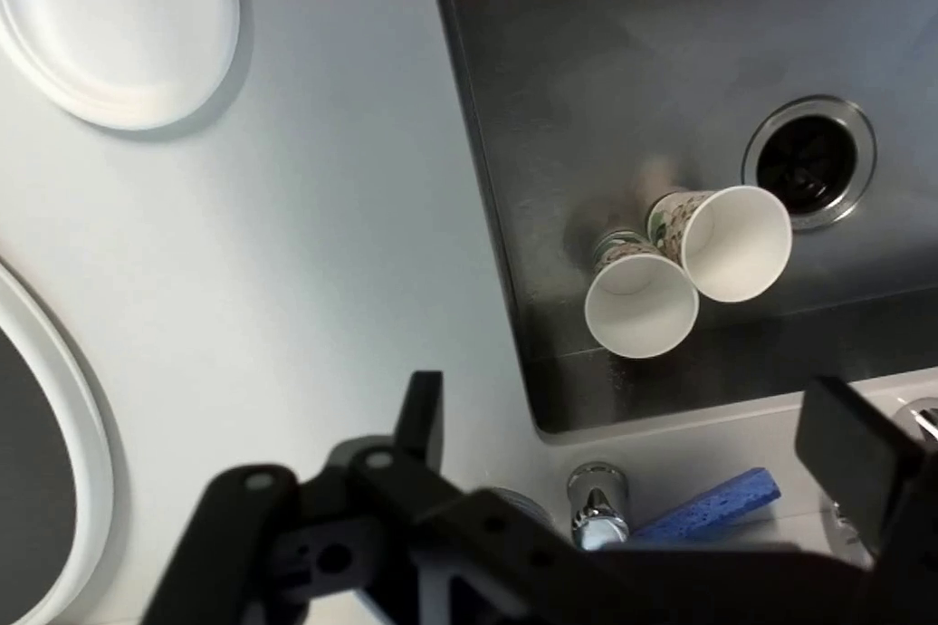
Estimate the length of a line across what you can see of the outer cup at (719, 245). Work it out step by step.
Physical size: about 9.6 cm
Endpoints: (662, 250), (791, 239)
Apparent size = sqrt((791 - 662)^2 + (250 - 239)^2) = 129 px
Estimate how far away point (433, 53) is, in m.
0.408
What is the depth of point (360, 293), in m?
0.468
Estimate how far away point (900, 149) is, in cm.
59.0
